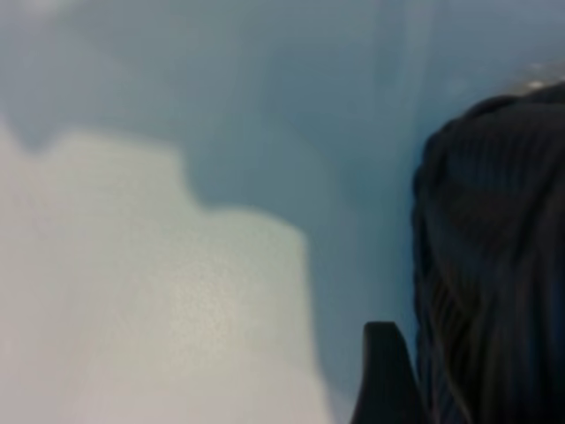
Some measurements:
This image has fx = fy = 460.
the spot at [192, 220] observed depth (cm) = 16.0
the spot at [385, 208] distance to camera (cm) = 17.1
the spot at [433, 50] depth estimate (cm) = 15.5
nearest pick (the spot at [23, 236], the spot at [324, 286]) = spot at [23, 236]
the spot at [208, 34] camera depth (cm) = 14.2
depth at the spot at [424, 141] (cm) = 16.5
